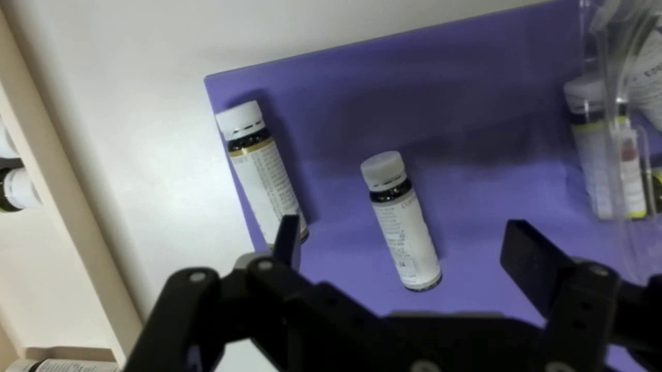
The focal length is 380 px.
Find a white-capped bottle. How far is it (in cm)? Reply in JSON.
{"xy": [404, 222], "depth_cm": 19.7}
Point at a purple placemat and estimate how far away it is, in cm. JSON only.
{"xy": [351, 98], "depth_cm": 19.8}
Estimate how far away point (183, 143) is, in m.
0.205
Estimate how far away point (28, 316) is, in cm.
23.6
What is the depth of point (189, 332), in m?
0.086
